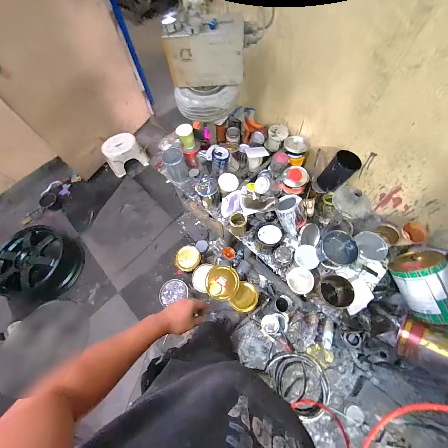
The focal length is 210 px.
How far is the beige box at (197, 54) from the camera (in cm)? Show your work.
Endpoints: (163, 48), (243, 48)
Real span: about 27.5 cm
Span in the image = 243 - 163 = 80 px
Distance from the camera = focal length * real span / span in the image = 210 * 27.5 / 80 = 72.2 cm
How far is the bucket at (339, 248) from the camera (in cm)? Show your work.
Endpoints: (321, 249), (358, 249)
Real span: about 13.2 cm
Span in the image = 358 - 321 = 37 px
Distance from the camera = focal length * real span / span in the image = 210 * 13.2 / 37 = 74.9 cm
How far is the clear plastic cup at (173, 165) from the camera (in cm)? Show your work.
Endpoints: (168, 148), (181, 182)
Real span: about 18.7 cm
Span in the image = sqrt((181 - 168)^2 + (182 - 148)^2) = 36 px
Distance from the camera = focal length * real span / span in the image = 210 * 18.7 / 36 = 109.1 cm
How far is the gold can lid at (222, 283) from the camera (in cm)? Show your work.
Endpoints: (223, 265), (223, 301)
Real span: about 17.2 cm
Span in the image = 301 - 265 = 36 px
Distance from the camera = focal length * real span / span in the image = 210 * 17.2 / 36 = 100.3 cm
